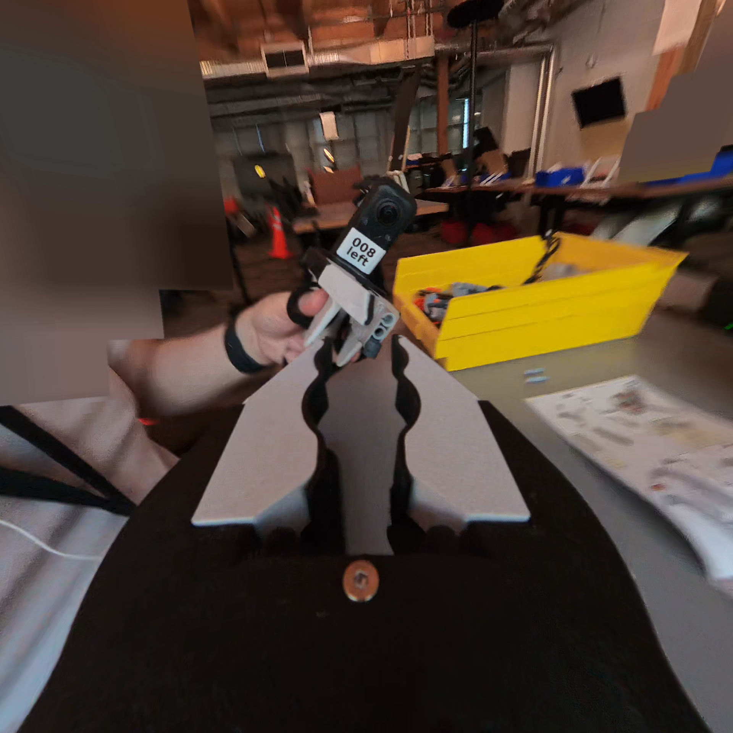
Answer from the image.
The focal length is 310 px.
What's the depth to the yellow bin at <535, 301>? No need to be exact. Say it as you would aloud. Thirty-five centimetres
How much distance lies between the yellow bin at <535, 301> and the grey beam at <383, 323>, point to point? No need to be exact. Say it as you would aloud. Twenty-five centimetres
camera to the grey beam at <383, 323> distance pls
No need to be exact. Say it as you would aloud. Eighteen centimetres
